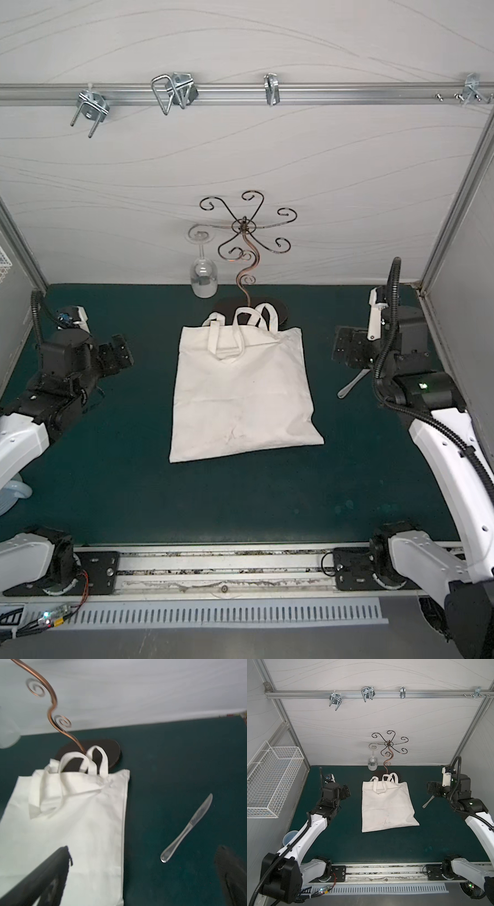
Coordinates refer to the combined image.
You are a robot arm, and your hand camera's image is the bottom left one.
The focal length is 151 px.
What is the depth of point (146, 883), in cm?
31.0
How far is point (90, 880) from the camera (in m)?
0.322
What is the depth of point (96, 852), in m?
0.346
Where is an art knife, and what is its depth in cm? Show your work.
Pixel: (187, 827)
Endpoints: (161, 861), (212, 796)
Size in the image = √((212 − 161)² + (861 − 796)²) = 83 px
Physical size ≈ 19.4 cm
Distance from the camera = focal length × physical size / size in the image = 151 × 19.4 / 83 = 35.3 cm
